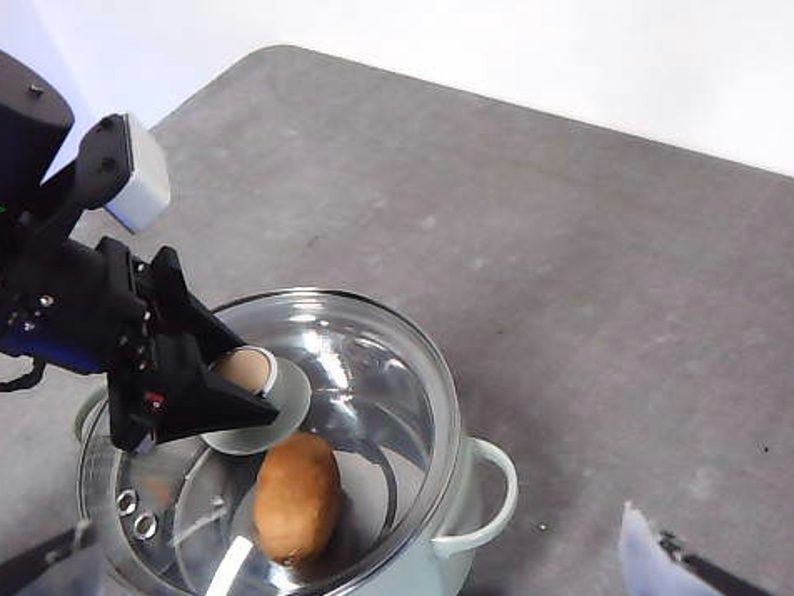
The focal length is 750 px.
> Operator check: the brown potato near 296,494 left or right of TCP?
left
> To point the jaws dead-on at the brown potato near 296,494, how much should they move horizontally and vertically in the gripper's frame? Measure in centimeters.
left: 4.5; down: 15.5
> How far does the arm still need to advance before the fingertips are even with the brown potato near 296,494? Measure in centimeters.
30.2
